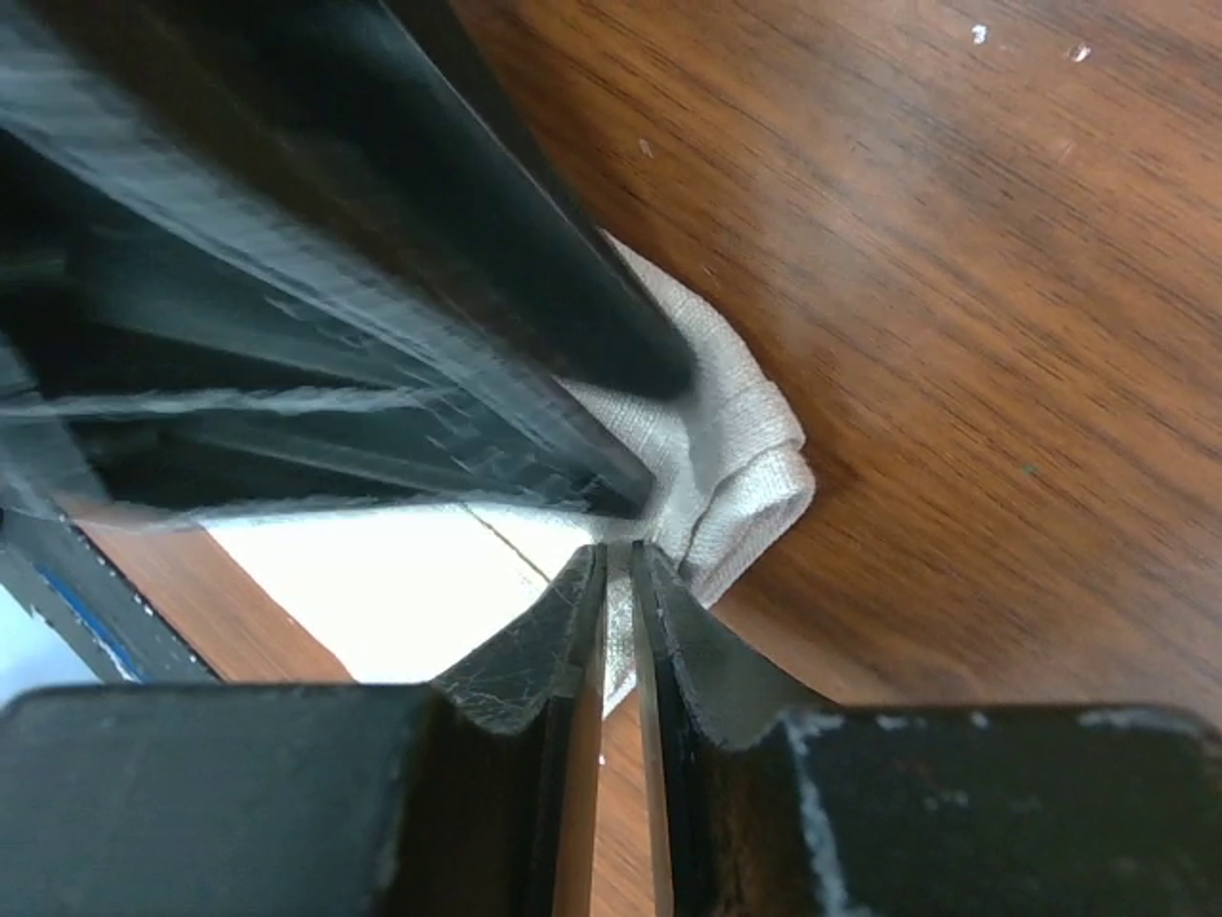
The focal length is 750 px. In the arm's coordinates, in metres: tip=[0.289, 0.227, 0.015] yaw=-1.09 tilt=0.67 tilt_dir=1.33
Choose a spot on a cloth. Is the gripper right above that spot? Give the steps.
Cloth: at (401, 591)
Going straight down, the gripper lands at: (619, 560)
Gap right in the image ≈ -0.069 m
Gap up in the image ≈ -0.035 m
Image right, in the arm's axes = (cos(yaw), sin(yaw)) = (cos(-1.09), sin(-1.09)) = (0.462, -0.887)
Image up, in the arm's axes = (-sin(yaw), cos(yaw)) = (0.887, 0.462)
Move = gap right * image right + gap up * image up = -0.069 * (0.462, -0.887) + (-0.035) * (0.887, 0.462) = (-0.063, 0.045) m
Goal = tip + move = (0.289, 0.227) + (-0.063, 0.045) = (0.226, 0.272) m
Length of the move = sqrt((-0.063)^2 + 0.045^2) = 0.077 m
Lined up (within 0.02 m)? 0.077 >= 0.02, so no
